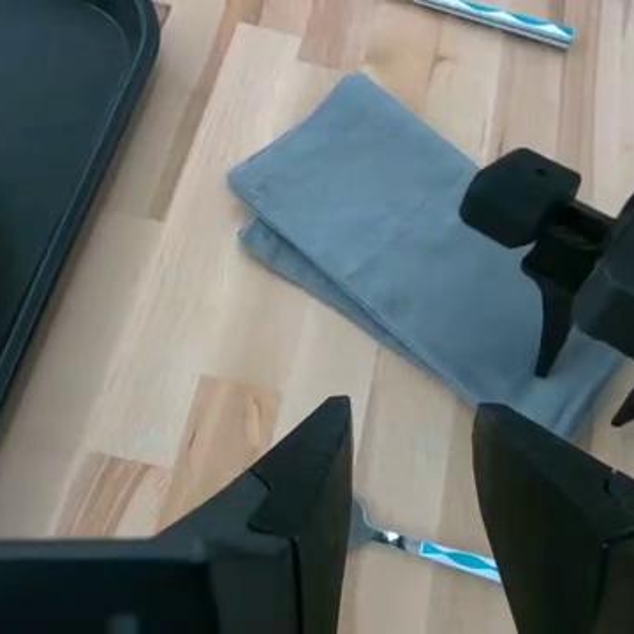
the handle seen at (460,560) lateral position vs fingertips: 3.7 cm to the right.
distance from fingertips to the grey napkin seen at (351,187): 24.9 cm.
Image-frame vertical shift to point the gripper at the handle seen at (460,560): Down.
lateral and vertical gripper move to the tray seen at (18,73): 21.7 cm to the left; 8.0 cm up.
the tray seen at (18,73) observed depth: 33.8 cm.
